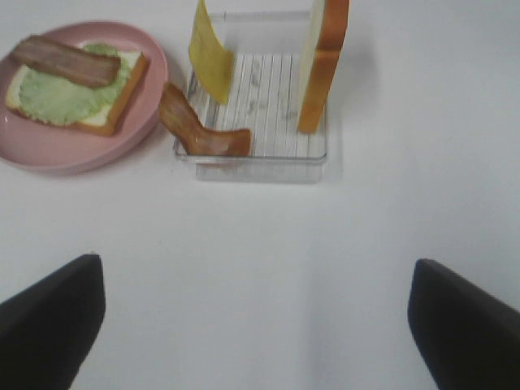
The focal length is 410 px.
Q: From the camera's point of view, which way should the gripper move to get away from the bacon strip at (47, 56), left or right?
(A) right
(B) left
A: A
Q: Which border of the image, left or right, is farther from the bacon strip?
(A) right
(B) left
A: A
